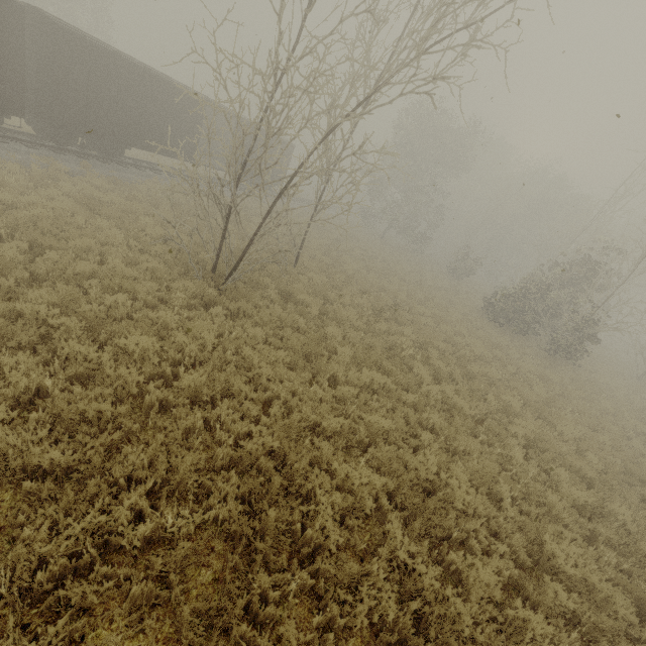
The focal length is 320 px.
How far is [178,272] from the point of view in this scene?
946 centimetres

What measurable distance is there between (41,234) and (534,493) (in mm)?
12926

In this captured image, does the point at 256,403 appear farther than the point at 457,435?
No

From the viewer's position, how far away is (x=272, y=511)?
410cm

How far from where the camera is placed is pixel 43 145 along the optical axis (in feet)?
47.5

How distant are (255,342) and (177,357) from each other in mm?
1983

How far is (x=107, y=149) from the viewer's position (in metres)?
16.6

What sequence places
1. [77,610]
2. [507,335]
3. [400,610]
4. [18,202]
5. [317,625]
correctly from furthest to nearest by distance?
1. [507,335]
2. [18,202]
3. [400,610]
4. [317,625]
5. [77,610]

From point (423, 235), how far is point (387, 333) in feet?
90.6

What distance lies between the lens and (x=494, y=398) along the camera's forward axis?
10008 mm

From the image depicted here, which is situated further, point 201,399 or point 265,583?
point 201,399

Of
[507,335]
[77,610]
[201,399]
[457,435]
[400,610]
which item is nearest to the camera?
[77,610]

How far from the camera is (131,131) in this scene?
16.5m

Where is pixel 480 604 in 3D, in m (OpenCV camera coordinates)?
(2.17, 3.87, 4.44)

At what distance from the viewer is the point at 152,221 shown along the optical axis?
11.9 meters

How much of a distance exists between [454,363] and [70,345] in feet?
37.1

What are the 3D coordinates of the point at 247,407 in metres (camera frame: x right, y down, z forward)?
(-1.39, 1.55, 5.95)

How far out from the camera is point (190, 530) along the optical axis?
385 cm

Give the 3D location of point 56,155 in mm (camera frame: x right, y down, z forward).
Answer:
(-11908, -7451, 14406)

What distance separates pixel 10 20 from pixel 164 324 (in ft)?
45.0

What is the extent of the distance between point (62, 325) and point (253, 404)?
388 centimetres

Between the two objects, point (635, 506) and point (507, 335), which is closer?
point (635, 506)
